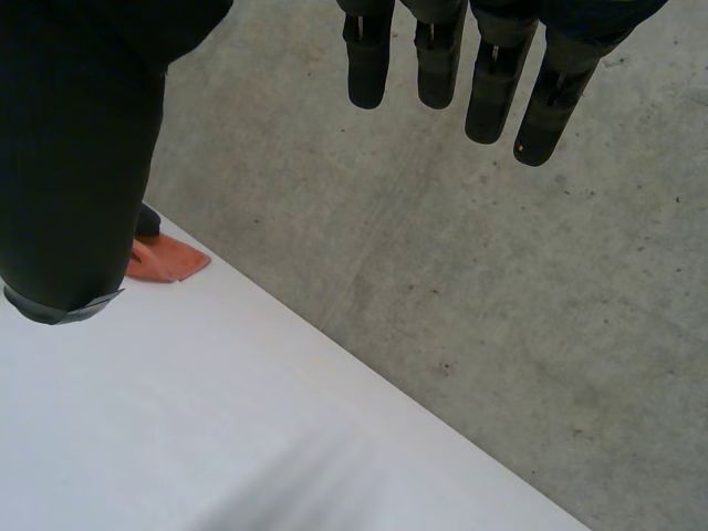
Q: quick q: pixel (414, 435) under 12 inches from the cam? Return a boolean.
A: false
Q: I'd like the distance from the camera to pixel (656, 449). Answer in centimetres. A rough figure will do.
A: Roughly 58 centimetres from the viewpoint.
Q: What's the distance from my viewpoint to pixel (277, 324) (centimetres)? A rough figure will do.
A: It's roughly 69 centimetres from the lens.
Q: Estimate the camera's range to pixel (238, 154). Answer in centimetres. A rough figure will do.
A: Around 82 centimetres.
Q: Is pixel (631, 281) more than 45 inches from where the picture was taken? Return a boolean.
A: false
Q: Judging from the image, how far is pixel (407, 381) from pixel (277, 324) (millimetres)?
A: Roughly 230 millimetres.
